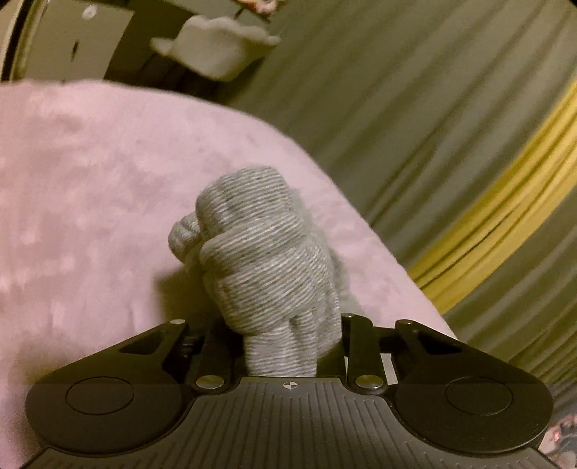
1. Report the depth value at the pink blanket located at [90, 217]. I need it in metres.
That's 0.148 metres.
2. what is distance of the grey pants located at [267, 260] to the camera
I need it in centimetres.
Roughly 8.3 centimetres from the viewpoint.
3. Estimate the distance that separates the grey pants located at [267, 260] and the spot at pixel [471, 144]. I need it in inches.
My estimate is 48.8 inches.
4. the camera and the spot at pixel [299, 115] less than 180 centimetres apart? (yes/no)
yes
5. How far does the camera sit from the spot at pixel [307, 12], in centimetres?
105.0 centimetres or so.
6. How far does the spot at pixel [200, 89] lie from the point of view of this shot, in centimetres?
The camera is 131.6 centimetres from the spot at pixel [200, 89].
